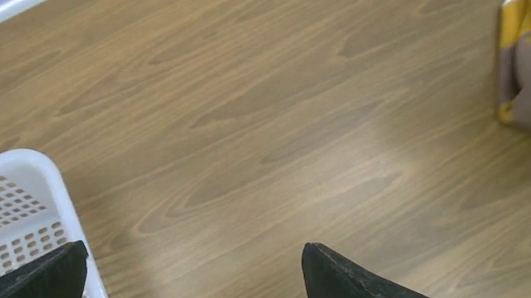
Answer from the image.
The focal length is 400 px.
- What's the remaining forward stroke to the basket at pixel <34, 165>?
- 16cm.
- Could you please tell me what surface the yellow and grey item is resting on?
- A brown wood-grain surface
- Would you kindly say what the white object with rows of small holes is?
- A white plastic basket
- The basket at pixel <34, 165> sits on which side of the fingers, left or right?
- Left.
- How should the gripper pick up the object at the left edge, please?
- Grip it gently by its rim and lift it slowly, keeping it level.
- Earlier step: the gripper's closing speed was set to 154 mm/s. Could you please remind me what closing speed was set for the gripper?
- The gripper's closing speed was set to 154 mm/s.
